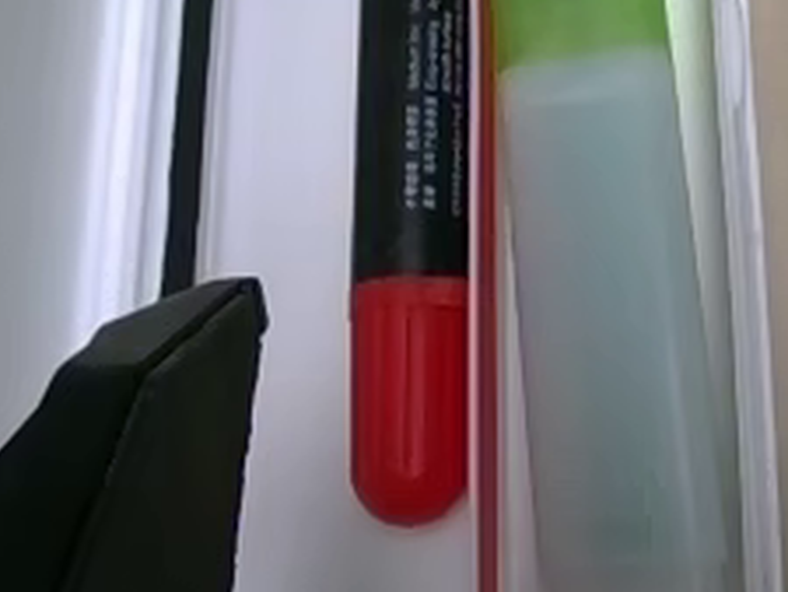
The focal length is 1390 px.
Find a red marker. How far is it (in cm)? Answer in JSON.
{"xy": [408, 190], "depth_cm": 19.4}
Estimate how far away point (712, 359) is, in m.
0.192
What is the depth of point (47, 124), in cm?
19.5
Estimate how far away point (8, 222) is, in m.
0.185
